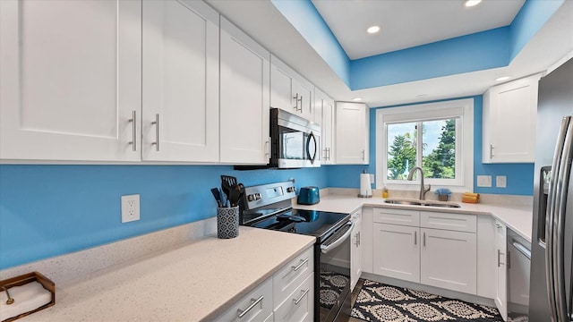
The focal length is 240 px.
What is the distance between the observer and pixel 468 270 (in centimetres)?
229

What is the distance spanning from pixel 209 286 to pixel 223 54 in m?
1.11

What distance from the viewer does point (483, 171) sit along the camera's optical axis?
2.74m

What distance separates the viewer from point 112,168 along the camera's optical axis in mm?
1065

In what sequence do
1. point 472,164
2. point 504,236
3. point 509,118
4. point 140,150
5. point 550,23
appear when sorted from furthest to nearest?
point 472,164, point 509,118, point 504,236, point 550,23, point 140,150

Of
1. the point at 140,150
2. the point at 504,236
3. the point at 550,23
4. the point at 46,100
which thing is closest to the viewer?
the point at 46,100

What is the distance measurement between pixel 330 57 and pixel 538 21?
4.25ft

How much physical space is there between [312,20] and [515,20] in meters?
1.60

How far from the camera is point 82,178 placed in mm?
971

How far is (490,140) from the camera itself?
7.97 feet

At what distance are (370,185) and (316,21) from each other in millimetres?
2148

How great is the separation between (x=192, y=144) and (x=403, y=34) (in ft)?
6.97

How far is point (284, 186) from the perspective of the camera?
2.27 metres

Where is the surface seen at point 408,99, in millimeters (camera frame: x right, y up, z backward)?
(1523, 764, -2965)

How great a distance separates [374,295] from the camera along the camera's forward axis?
241cm

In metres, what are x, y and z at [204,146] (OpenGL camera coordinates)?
(-0.40, 0.07, -1.15)

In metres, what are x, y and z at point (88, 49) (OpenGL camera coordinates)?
(-0.61, 0.34, -0.74)

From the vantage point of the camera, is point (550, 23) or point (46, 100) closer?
point (46, 100)

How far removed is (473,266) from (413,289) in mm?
628

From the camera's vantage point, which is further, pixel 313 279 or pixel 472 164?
pixel 472 164

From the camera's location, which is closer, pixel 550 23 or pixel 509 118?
pixel 550 23

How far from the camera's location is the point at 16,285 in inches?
30.1

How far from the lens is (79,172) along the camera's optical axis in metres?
0.96
